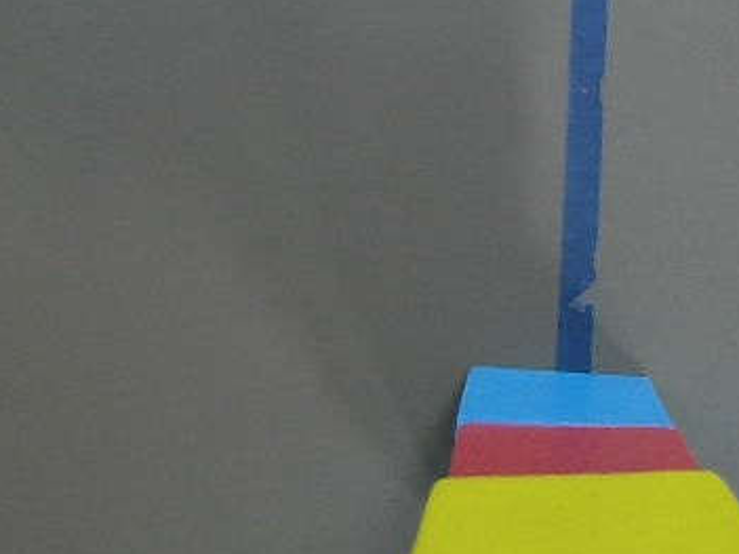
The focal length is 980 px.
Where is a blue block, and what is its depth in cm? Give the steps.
Position in the image: (529, 397)
Opposite edges: (462, 397), (657, 397)
Span in pixels = 657 − 462 = 195 px
True span ≈ 4.8 cm
Distance = focal length × true span ÷ span in pixels = 980 × 4.8 ÷ 195 = 24.1 cm
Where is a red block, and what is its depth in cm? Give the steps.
Position in the image: (491, 449)
Opposite edges: (455, 449), (687, 449)
Span in pixels = 687 − 455 = 232 px
True span ≈ 4.7 cm
Distance = focal length × true span ÷ span in pixels = 980 × 4.7 ÷ 232 = 19.9 cm
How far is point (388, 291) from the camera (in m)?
0.269
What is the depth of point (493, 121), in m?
0.269
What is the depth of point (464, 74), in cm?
26.8
